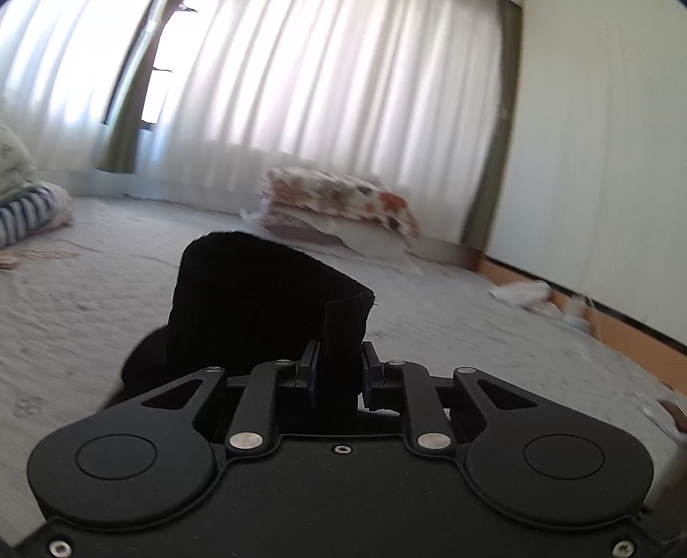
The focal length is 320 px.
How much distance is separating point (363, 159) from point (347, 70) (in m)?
0.553

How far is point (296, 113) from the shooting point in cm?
162.1

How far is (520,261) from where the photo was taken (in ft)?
4.995

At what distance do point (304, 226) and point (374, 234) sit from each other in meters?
0.307

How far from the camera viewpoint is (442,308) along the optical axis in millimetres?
936

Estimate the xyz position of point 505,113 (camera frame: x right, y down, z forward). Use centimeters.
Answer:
(109.0, -105.2, 176.4)

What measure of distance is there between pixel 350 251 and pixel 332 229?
0.410 feet

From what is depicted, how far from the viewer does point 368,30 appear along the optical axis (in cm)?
154.8

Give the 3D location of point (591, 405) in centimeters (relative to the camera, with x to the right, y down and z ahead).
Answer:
(49.8, 27.1, 45.3)

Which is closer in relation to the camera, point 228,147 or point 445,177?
point 228,147

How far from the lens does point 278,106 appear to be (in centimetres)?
159.2

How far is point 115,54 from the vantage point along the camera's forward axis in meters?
1.095

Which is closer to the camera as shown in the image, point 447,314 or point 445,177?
point 447,314

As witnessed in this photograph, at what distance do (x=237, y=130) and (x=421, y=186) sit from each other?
1124mm

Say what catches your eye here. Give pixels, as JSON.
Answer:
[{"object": "black pants", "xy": [258, 301]}]

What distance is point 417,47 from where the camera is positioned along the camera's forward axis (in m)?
1.624

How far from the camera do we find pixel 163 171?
1.555m
